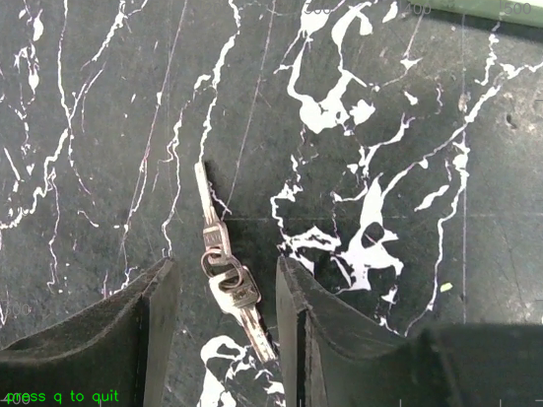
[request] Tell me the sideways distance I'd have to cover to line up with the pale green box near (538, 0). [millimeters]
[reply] right: 71 millimetres
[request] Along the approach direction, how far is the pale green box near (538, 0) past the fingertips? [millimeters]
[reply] 11 millimetres
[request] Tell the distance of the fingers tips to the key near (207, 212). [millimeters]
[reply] 27 millimetres
